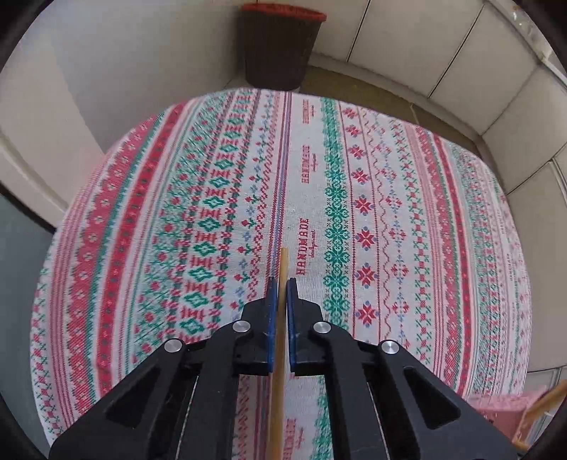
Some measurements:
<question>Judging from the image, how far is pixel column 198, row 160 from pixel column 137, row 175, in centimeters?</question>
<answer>~5.6 cm</answer>
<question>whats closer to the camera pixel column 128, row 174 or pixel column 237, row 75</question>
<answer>pixel column 128, row 174</answer>
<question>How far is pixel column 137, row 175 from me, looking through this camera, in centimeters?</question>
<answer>~15.0 cm</answer>
